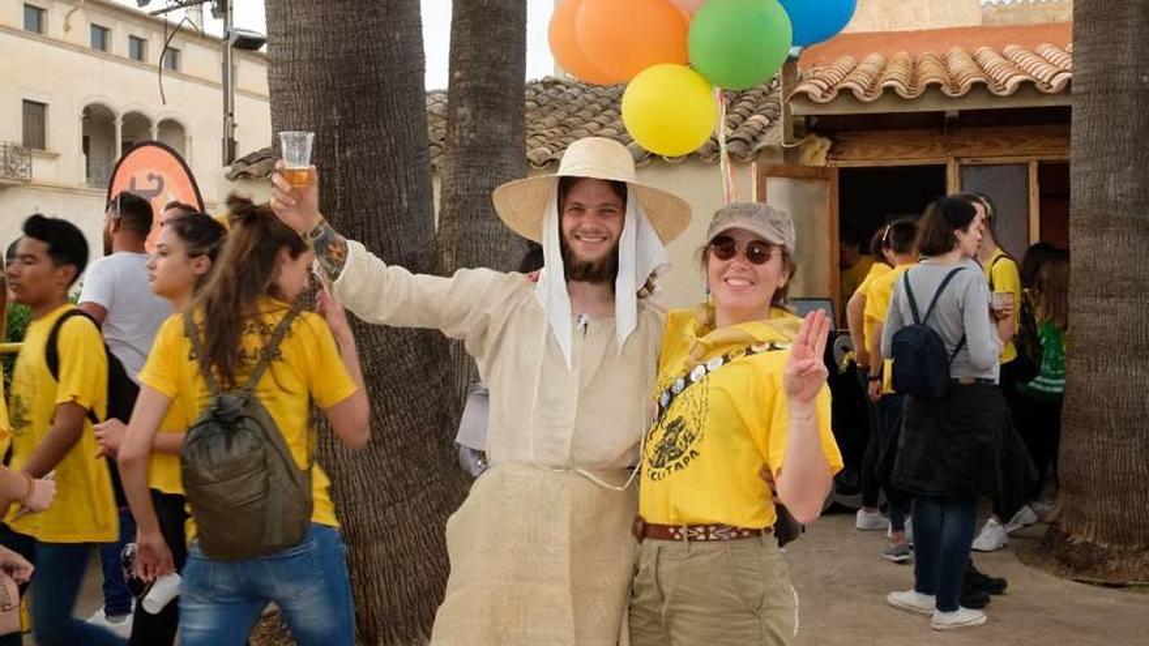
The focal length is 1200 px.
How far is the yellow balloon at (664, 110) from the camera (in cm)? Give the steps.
Opposite edges: (620, 110), (719, 110)
True size ≈ 29.3 cm
Size in the image = 719 - 620 = 99 px
Distance = focal length * true size / size in the image = 1200 * 29.3 / 99 = 355.2 cm
